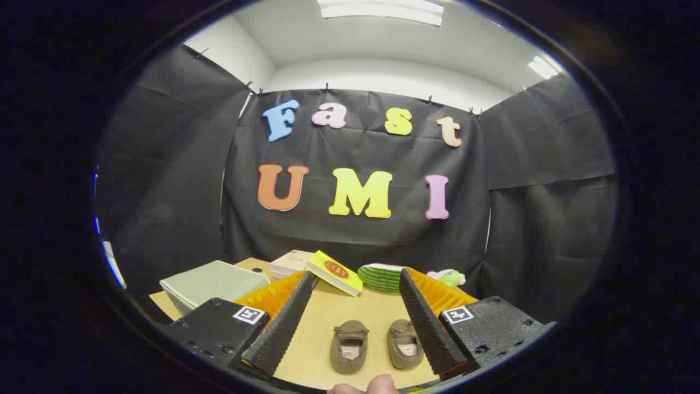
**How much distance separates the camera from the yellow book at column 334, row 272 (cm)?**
68.3 cm

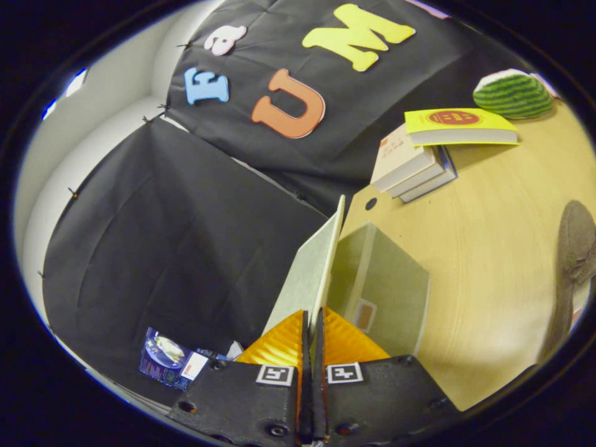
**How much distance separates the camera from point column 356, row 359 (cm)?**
7.4 cm

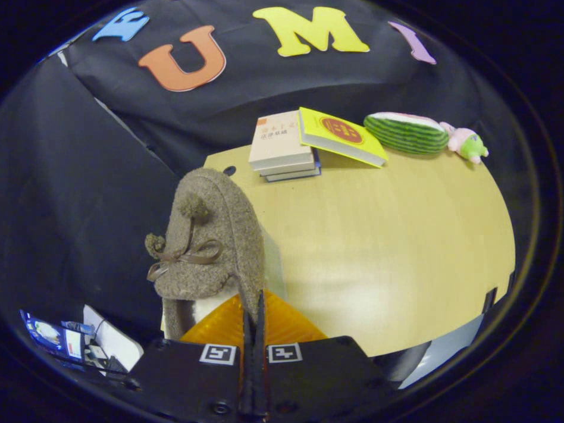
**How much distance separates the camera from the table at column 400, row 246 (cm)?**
37.8 cm

